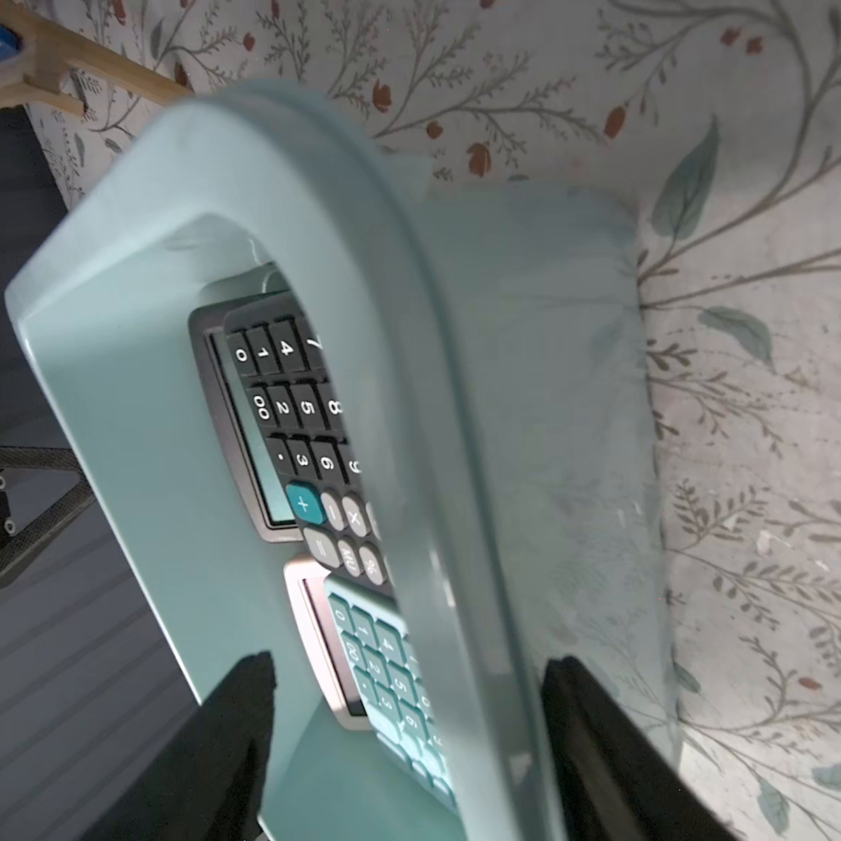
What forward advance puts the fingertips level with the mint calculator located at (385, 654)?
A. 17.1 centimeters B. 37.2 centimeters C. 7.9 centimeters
C. 7.9 centimeters
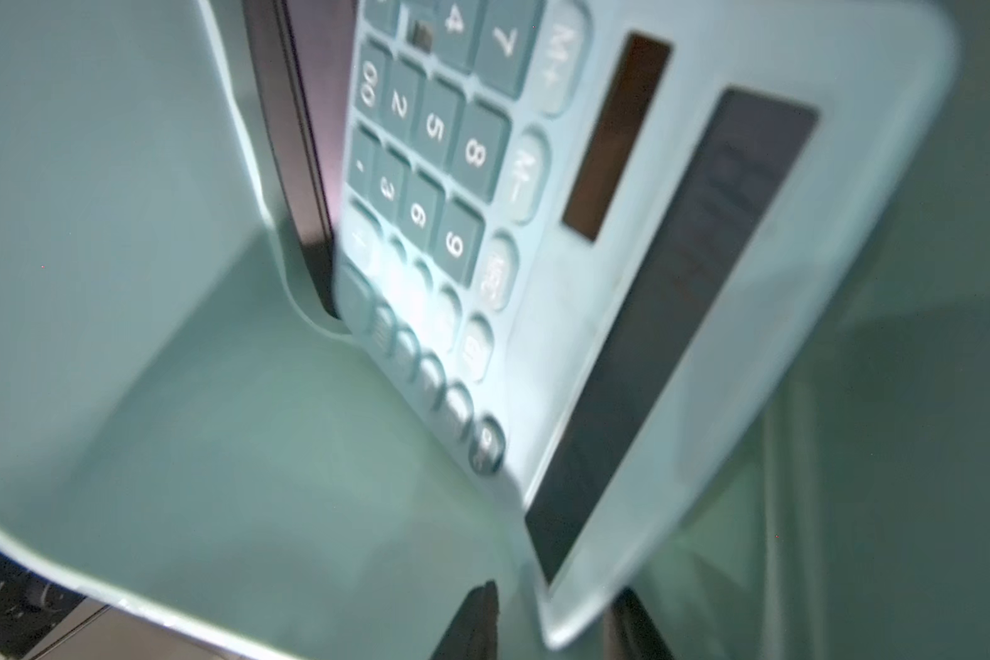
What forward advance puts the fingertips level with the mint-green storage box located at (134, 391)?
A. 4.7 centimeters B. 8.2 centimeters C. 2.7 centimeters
A. 4.7 centimeters
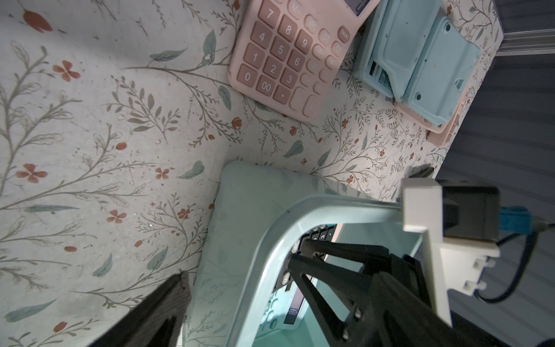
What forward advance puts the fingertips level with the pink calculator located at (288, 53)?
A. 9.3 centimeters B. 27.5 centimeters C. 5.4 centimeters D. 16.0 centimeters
D. 16.0 centimeters
